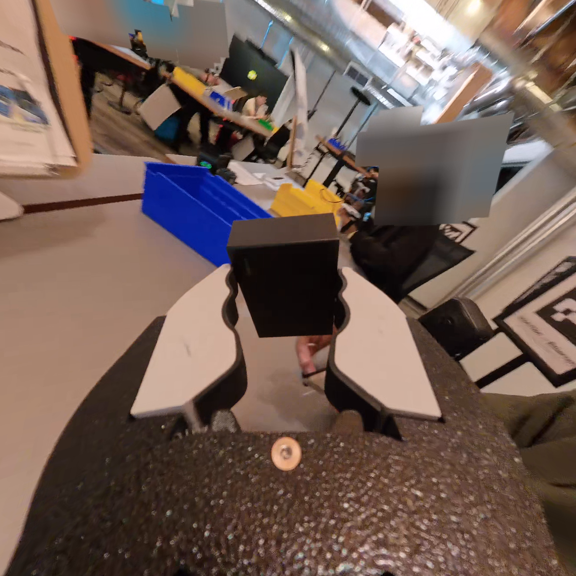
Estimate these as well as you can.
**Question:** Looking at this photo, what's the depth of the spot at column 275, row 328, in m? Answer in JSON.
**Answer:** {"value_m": 0.158}

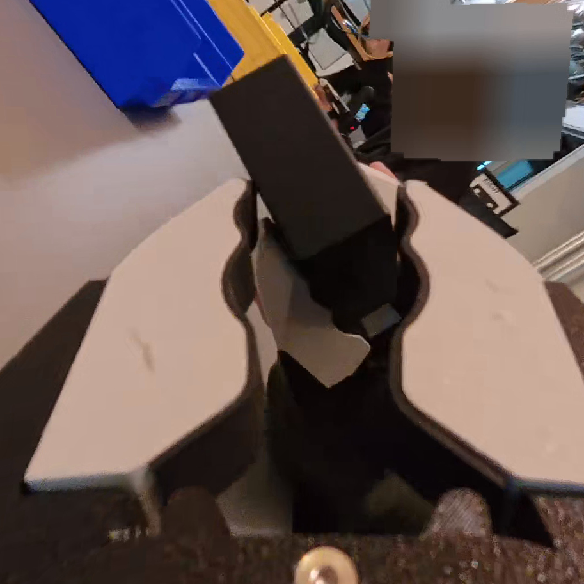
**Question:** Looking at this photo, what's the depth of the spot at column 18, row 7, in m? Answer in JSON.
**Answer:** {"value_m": 0.416}

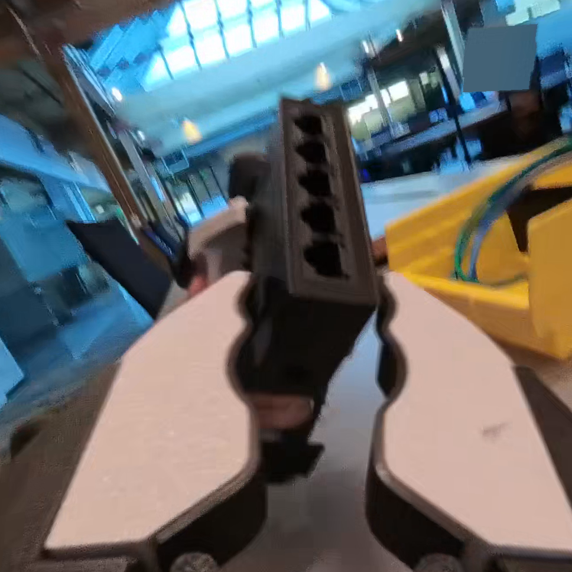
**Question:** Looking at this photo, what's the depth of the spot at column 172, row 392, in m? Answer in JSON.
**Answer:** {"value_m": 0.087}

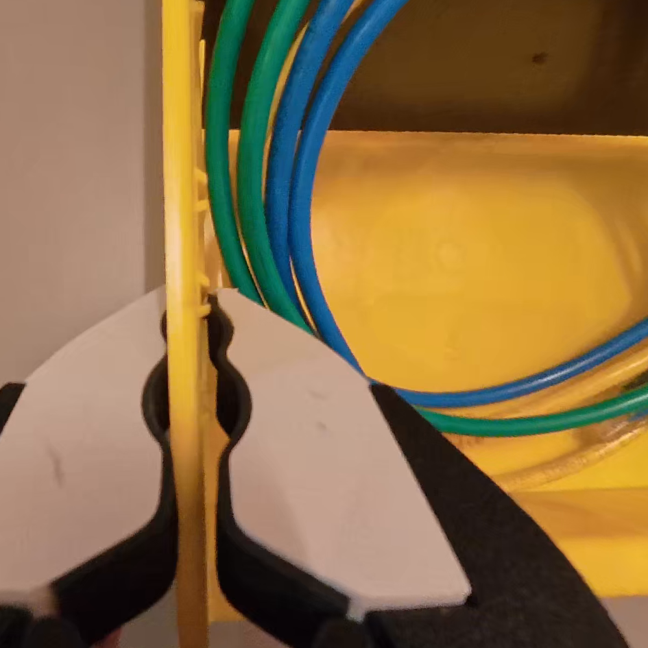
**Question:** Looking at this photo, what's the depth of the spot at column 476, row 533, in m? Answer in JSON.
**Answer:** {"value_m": 0.075}

